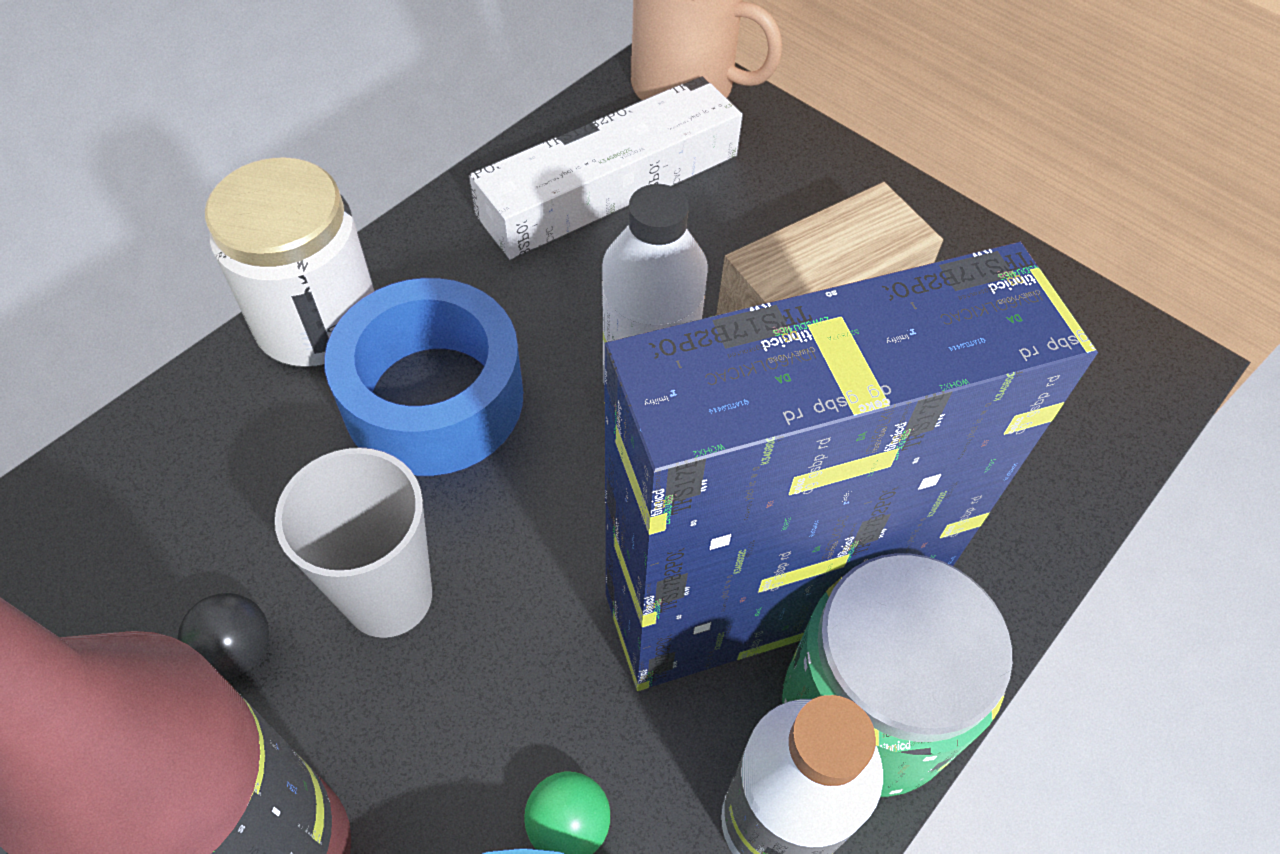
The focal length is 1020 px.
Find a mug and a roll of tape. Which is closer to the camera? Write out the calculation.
Mug: at (695, 44), depth ≈ 71.2 cm
Roll of tape: at (415, 329), depth ≈ 62.1 cm
Comparison: 62.1 < 71.2
Closer to the camera: roll of tape
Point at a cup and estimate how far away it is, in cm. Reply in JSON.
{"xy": [358, 530], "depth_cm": 53.0}
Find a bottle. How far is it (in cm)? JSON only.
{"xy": [804, 779], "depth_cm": 38.0}
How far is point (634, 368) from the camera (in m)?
0.356
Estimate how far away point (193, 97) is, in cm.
196.3
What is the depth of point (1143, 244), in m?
0.719
